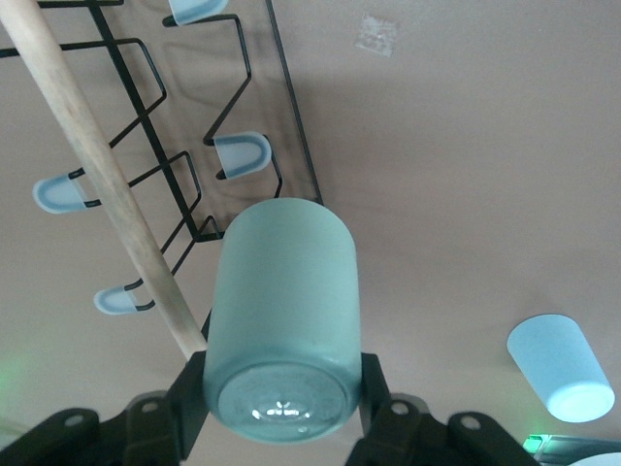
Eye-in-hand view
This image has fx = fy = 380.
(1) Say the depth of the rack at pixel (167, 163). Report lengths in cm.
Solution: 32.8 cm
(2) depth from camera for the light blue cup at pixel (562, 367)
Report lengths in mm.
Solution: 350 mm
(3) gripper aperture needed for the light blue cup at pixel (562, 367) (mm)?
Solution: 68 mm
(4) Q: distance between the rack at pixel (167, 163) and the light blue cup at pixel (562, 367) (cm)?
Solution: 40.8 cm
